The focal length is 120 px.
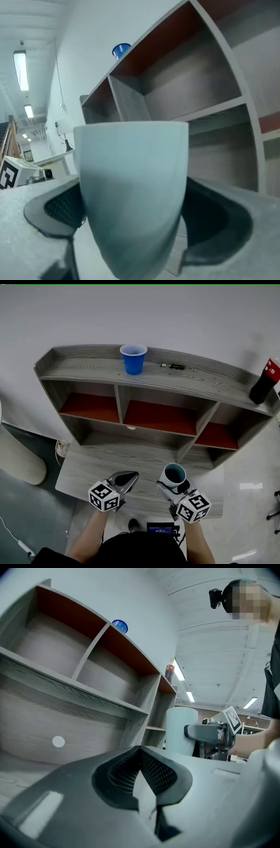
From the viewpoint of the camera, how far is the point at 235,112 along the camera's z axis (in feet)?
0.782

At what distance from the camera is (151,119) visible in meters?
0.444

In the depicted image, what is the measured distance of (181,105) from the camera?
0.349 meters

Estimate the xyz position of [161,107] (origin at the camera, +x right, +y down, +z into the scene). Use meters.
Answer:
(0.077, -0.110, 0.398)

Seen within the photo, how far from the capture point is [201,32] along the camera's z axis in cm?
22.0

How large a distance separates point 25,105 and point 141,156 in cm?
401.9

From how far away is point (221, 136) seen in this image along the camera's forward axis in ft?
0.953

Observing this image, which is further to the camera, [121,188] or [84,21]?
[84,21]

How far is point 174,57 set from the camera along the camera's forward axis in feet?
0.997

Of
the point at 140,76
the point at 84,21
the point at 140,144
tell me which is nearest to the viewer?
the point at 140,144

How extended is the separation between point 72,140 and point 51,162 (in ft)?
1.812

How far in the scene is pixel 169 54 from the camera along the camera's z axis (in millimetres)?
310

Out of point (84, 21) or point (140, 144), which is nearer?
point (140, 144)

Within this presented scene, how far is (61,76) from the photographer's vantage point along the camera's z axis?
1.192m

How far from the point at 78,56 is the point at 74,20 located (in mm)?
435

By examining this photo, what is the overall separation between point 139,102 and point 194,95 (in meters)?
0.191

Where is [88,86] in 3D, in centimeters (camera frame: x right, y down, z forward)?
(-37.1, -37.6, 75.1)

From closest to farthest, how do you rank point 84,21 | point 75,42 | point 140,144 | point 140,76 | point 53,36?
point 140,144, point 140,76, point 84,21, point 75,42, point 53,36

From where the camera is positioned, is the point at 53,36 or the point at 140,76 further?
the point at 53,36

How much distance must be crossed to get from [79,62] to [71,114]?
24.36 inches

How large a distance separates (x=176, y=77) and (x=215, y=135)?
207 mm

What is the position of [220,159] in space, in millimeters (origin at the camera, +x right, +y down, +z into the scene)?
(229, 63, 312)

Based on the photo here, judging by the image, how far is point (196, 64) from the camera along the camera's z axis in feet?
0.888
